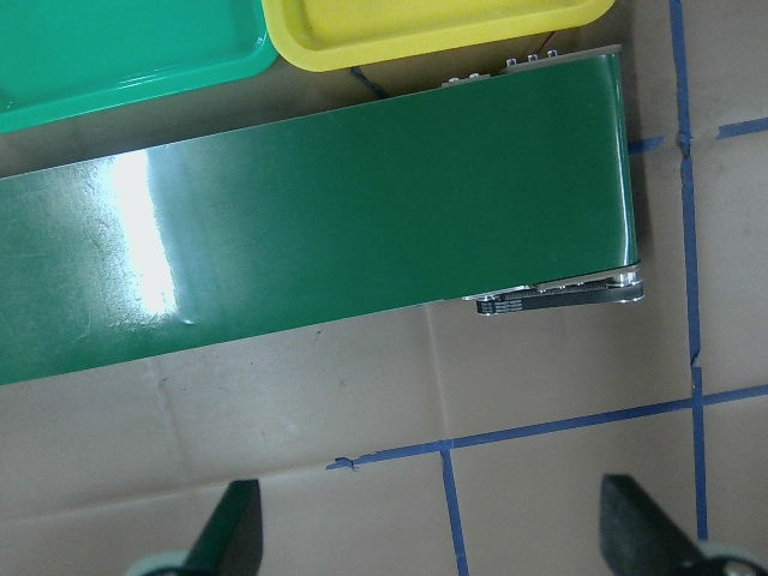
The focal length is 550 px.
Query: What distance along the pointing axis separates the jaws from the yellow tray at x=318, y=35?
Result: 0.297 metres
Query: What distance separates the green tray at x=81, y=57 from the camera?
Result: 0.435 metres
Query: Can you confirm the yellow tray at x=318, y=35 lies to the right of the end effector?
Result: no
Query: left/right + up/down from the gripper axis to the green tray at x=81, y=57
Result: left by 0.254 metres; up by 0.214 metres
